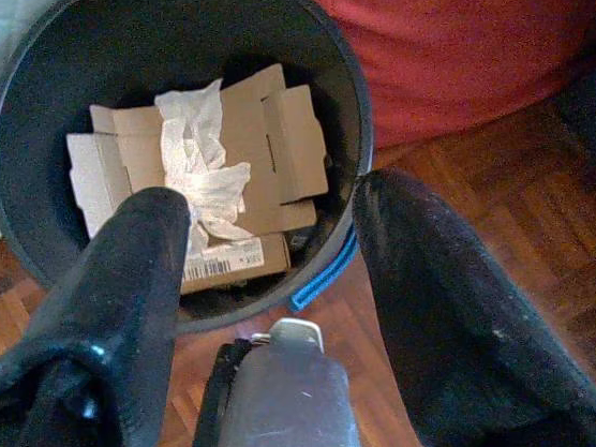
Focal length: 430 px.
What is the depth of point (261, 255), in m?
0.427
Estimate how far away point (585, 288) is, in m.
0.550
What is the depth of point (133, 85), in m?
0.418
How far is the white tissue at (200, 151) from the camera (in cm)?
43.8
